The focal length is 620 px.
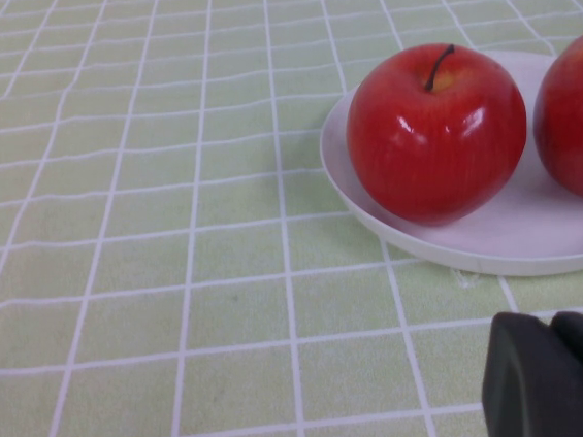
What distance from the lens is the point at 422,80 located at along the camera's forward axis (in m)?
0.277

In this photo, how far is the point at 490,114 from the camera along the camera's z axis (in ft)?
0.863

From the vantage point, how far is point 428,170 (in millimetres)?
268

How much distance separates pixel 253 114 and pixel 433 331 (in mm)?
205

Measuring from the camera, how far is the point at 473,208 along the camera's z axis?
0.287 meters

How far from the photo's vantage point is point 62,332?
286mm

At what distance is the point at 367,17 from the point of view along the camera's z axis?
0.499m

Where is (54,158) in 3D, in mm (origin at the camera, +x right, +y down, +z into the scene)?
(-148, -38, 395)

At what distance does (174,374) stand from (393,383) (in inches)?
3.57

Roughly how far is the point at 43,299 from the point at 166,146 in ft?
0.421

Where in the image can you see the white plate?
(510, 244)

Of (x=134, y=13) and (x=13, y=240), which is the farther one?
(x=134, y=13)

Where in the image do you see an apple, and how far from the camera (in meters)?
(436, 131), 0.261 meters

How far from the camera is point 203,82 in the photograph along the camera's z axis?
44.7cm

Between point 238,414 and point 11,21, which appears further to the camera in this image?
point 11,21

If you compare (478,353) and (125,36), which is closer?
(478,353)

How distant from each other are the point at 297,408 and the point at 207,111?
0.769ft

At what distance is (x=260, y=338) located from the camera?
0.271m

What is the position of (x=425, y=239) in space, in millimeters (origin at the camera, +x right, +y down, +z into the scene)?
(65, 10, 303)
